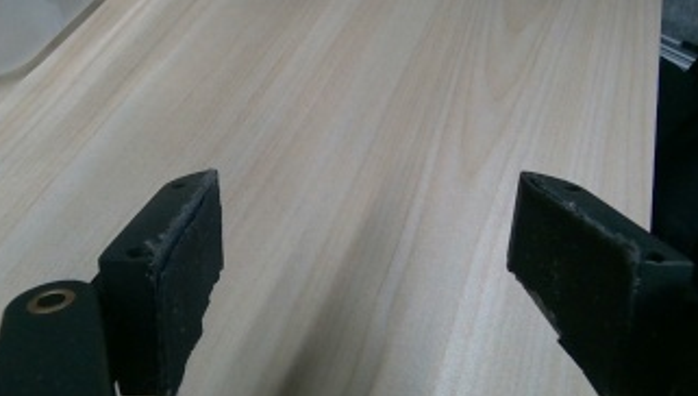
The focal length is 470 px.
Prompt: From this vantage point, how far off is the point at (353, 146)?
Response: Around 168 mm.

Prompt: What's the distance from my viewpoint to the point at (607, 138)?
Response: Around 194 mm.

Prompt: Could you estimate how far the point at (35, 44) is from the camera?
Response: Around 147 mm.

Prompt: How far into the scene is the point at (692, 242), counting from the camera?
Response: Around 239 mm.

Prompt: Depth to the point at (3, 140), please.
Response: Around 143 mm.

